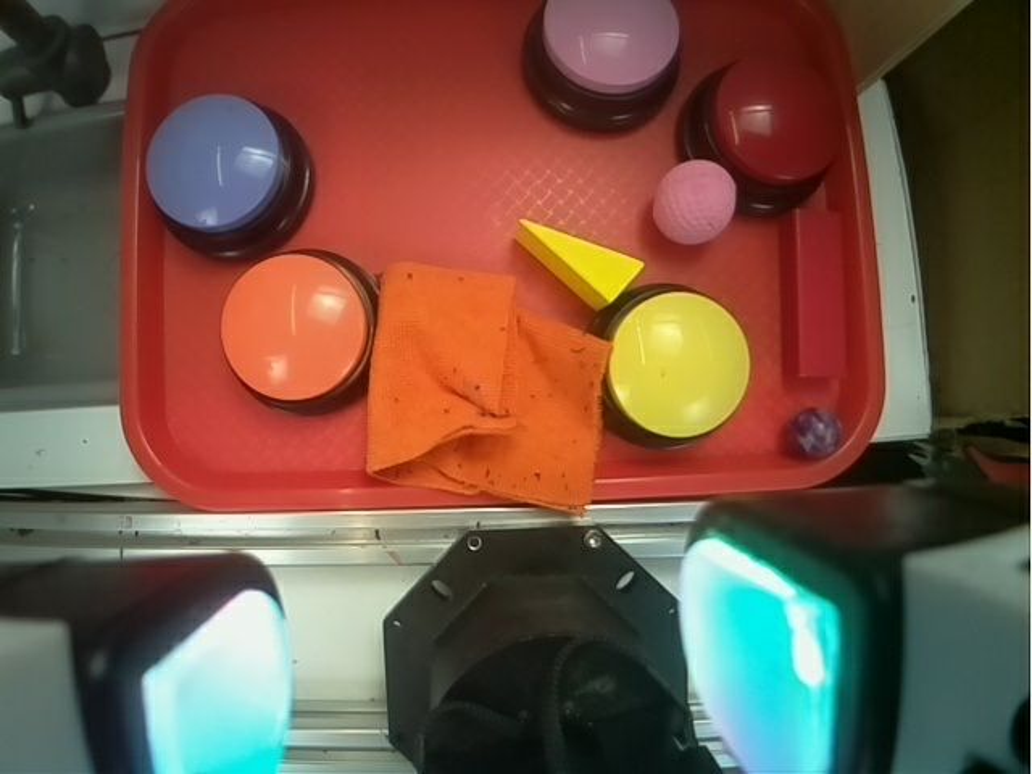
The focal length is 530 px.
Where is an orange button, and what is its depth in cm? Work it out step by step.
Location: (295, 328)
Opposite edges: (284, 408), (309, 250)
Apparent size = sqrt((309 - 284)^2 + (408 - 250)^2) = 160 px
True size: about 7.3 cm
Depth = focal length * true size / apparent size = 530 * 7.3 / 160 = 24.2 cm
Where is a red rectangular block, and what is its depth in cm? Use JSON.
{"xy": [821, 291], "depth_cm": 26.7}
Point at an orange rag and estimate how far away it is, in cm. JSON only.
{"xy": [486, 389], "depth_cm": 24.4}
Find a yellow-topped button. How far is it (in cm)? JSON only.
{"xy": [679, 365], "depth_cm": 24.5}
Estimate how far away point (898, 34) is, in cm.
22.7
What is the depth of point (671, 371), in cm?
24.5
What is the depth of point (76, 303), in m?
0.265
